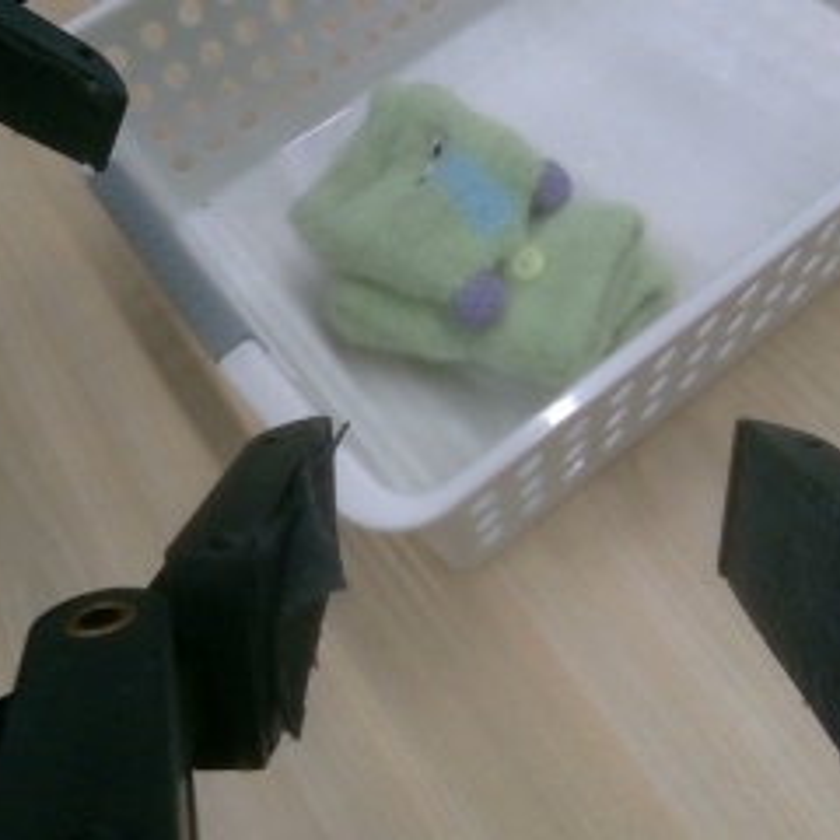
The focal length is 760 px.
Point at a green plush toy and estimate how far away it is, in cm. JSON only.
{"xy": [502, 274], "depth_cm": 23.4}
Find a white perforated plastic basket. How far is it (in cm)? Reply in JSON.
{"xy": [778, 120], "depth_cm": 28.4}
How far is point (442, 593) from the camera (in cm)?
23.3
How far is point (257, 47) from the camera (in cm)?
28.5
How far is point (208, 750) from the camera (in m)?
0.072
